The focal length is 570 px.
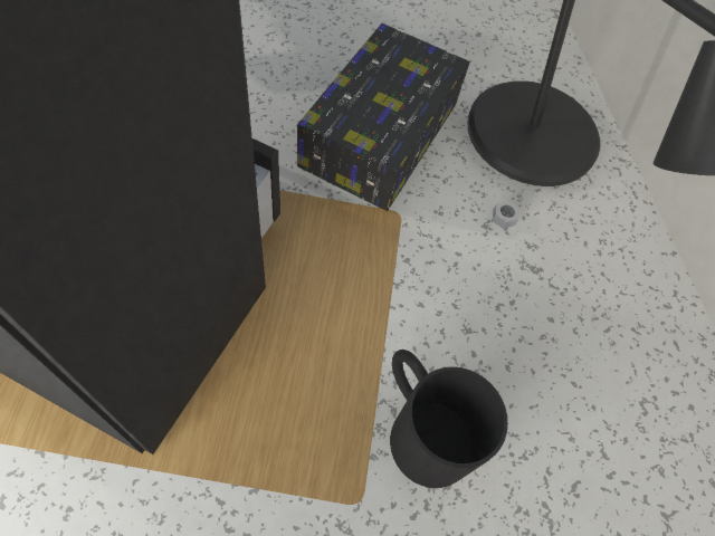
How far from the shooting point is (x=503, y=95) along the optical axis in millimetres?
712

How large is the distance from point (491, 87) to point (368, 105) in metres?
0.199

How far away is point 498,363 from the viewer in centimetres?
55.5

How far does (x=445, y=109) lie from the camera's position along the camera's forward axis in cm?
66.0

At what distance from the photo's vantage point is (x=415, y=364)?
459 millimetres

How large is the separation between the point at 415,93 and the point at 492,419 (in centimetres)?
35.6

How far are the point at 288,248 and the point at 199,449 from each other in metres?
0.214

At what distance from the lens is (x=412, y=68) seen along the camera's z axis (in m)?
0.644

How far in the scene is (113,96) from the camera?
23.8 cm

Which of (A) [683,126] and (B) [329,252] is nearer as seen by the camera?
(A) [683,126]

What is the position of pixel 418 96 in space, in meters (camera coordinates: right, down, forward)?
(0.066, -0.186, 0.623)

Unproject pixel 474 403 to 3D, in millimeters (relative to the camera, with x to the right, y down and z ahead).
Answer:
(98, 114, 482)

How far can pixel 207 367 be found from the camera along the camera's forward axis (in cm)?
51.3

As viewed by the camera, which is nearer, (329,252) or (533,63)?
(329,252)

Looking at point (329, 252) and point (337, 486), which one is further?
point (329, 252)

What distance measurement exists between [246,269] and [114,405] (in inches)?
6.34

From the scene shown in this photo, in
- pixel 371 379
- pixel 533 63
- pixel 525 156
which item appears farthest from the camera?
pixel 533 63

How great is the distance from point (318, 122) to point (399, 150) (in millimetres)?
88

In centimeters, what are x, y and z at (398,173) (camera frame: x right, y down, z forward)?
(4.1, -9.5, 57.9)

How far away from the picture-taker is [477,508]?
48.8 centimetres

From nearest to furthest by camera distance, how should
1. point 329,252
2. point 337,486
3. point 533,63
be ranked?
point 337,486
point 329,252
point 533,63

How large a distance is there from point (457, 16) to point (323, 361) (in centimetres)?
54.5

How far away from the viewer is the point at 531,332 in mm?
575
